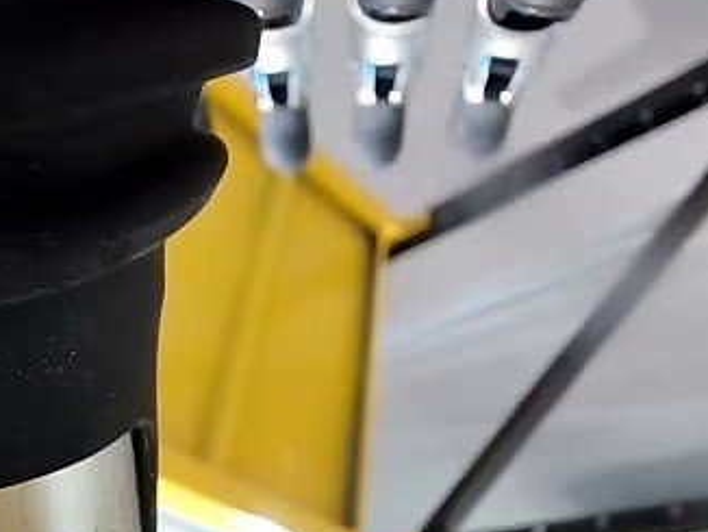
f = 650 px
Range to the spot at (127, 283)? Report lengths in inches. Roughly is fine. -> Looks like 3 in.
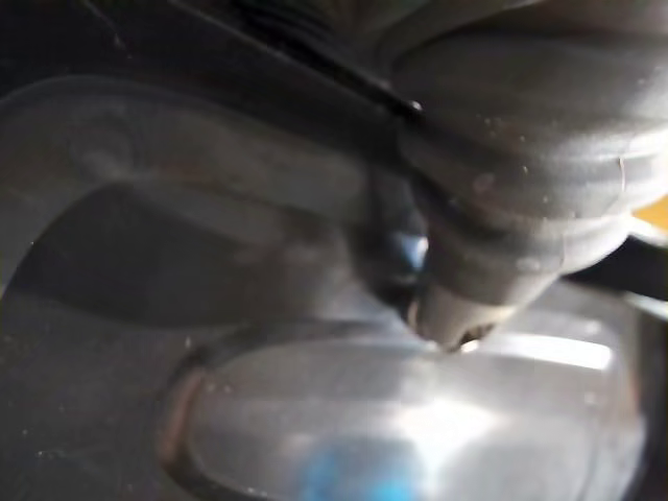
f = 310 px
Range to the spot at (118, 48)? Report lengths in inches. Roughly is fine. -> Looks like 3 in.
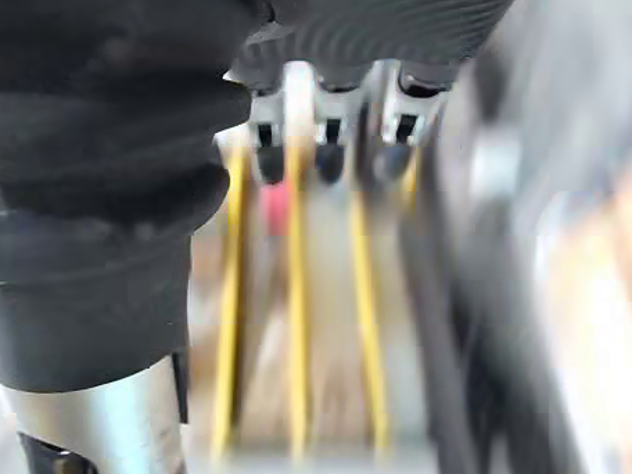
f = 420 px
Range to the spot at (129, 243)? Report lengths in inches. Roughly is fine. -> Looks like 2 in.
